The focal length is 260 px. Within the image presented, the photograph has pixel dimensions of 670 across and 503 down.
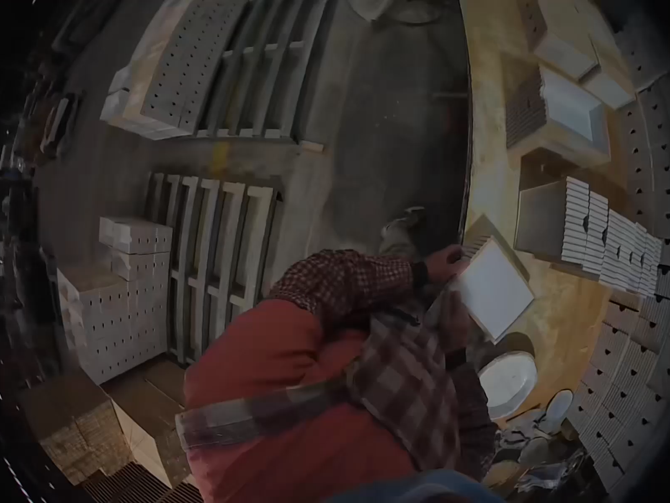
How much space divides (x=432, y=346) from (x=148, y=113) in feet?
4.480

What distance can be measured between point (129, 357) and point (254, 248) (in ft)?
3.277

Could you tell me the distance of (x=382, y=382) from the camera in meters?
0.213

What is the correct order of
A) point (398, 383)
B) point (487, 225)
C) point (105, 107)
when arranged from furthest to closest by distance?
point (105, 107)
point (487, 225)
point (398, 383)

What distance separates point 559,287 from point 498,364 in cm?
24.7

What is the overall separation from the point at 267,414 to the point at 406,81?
4.533 ft

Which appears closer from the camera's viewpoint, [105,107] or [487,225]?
[487,225]

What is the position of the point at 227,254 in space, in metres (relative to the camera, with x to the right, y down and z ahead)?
(-0.533, 0.019, 1.204)

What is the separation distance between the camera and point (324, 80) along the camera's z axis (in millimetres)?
1172

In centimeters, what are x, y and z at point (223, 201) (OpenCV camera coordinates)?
(-60.1, -26.8, 128.0)

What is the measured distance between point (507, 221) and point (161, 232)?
1485 mm

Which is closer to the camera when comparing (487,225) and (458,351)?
(458,351)

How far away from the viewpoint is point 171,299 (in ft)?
4.427

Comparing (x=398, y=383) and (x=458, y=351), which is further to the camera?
(x=458, y=351)

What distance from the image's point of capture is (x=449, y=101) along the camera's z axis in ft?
3.320

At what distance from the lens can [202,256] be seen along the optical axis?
1.245m

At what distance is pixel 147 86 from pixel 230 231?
0.853m

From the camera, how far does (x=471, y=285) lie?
433mm

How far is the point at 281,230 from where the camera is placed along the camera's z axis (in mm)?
1262

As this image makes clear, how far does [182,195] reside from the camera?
123.9 centimetres

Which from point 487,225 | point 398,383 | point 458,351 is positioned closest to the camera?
point 398,383

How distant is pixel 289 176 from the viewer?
122.4cm

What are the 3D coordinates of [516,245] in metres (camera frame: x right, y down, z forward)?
(0.403, -0.010, 0.468)
